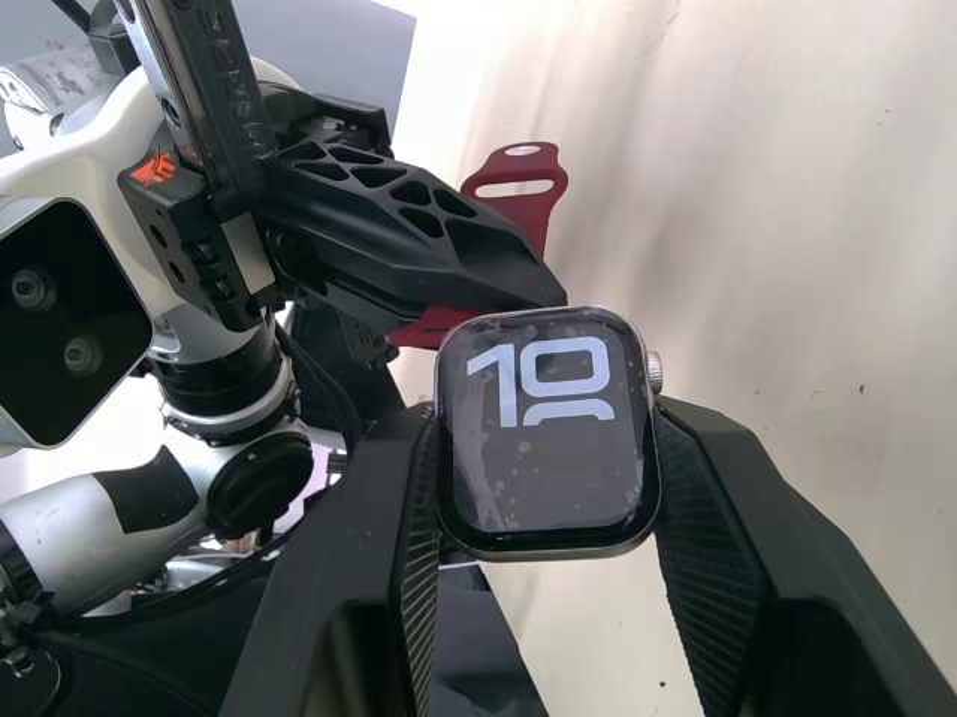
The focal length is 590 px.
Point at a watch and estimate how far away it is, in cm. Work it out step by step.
Location: (545, 432)
Opposite edges: (539, 310), (552, 559)
Apparent size = √((552 - 539)² + (559 - 310)²) = 249 px
True size ≈ 4.0 cm
Depth = focal length × true size / apparent size = 590 × 4.0 / 249 = 9.5 cm
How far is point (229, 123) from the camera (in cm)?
11.8
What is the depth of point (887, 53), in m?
0.123
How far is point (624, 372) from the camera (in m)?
0.095
